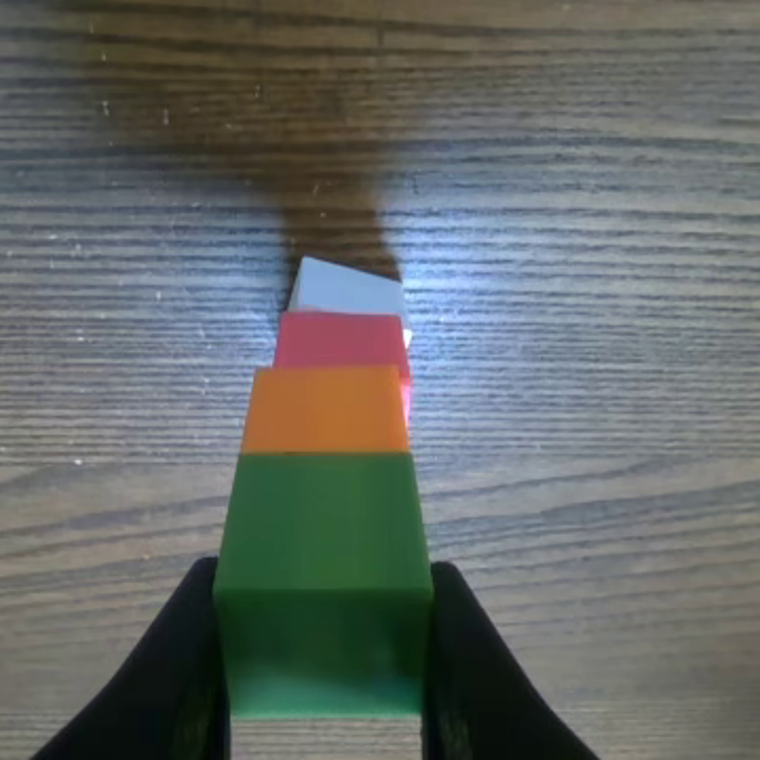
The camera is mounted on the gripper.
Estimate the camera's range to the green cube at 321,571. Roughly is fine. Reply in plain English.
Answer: From the viewpoint of this photo, the green cube at 321,571 is 3 in away.
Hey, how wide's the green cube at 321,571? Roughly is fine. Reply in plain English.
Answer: The green cube at 321,571 is approximately 1 in in width.
